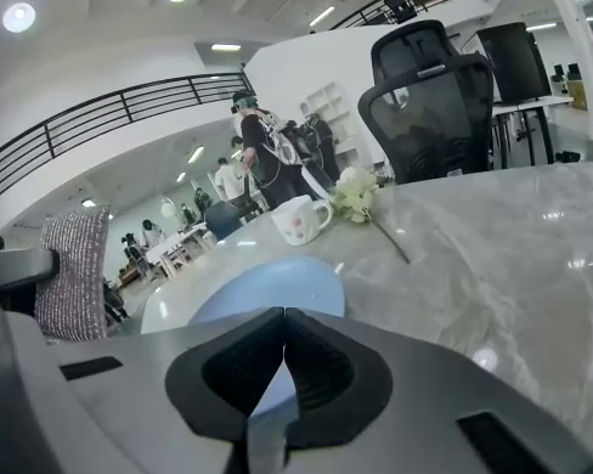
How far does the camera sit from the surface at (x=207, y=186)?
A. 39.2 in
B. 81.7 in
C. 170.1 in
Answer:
C. 170.1 in
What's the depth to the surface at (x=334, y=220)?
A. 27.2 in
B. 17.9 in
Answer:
B. 17.9 in
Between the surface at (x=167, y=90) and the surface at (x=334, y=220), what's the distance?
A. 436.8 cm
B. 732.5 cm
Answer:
A. 436.8 cm
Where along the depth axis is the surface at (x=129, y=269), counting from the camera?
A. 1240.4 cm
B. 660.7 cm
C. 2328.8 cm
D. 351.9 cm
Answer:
D. 351.9 cm
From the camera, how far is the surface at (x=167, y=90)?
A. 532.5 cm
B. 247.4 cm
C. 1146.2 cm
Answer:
B. 247.4 cm
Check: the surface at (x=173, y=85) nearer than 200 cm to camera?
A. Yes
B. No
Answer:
B. No
